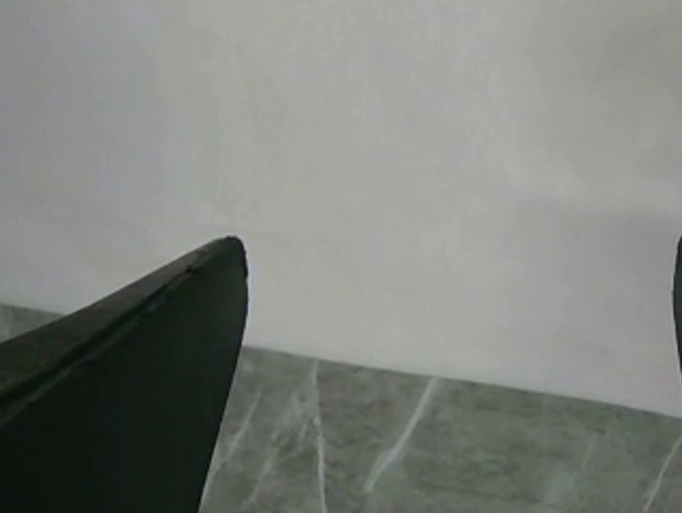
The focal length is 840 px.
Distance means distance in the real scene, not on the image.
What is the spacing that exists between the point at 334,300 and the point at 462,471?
70 mm

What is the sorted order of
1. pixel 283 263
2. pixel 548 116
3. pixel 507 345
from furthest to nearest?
pixel 283 263
pixel 507 345
pixel 548 116

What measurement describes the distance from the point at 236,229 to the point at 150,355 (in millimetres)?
172

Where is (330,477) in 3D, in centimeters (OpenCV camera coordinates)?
(-0.3, 7.6, 30.5)

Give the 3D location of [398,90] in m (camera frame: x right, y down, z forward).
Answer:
(0.017, -0.050, 0.249)

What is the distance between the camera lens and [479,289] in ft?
0.85

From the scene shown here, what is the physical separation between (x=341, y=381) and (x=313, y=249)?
0.05 m

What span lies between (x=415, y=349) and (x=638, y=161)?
0.09m

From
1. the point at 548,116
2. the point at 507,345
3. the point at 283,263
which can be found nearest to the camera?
the point at 548,116

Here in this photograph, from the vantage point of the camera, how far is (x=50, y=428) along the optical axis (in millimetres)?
92

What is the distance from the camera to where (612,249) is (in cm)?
23.8

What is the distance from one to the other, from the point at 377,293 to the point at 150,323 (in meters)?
0.16

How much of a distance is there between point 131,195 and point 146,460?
0.638 feet

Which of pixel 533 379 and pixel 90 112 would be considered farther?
pixel 90 112

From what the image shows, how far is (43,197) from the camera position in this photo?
1.038 ft

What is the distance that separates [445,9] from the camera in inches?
9.30

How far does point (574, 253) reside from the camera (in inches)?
9.57

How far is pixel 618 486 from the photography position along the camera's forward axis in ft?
0.85

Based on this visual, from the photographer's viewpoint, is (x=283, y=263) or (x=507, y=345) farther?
(x=283, y=263)

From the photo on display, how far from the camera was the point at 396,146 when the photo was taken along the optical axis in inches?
10.05

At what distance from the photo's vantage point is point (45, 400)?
0.09m

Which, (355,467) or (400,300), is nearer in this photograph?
(400,300)

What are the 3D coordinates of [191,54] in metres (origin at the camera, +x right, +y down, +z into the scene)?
(-0.047, -0.065, 0.274)
